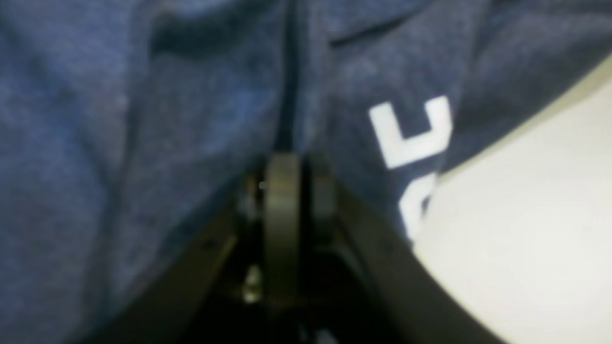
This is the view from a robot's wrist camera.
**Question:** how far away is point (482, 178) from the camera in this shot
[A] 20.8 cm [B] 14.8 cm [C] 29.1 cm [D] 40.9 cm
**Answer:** B

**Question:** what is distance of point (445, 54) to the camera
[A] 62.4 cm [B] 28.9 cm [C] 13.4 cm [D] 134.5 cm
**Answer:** C

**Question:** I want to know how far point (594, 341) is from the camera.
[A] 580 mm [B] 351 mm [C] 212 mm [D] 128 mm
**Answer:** D

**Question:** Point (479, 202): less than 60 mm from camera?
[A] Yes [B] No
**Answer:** B

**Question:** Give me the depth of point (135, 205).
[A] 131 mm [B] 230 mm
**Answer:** A

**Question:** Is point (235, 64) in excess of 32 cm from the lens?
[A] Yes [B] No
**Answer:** B

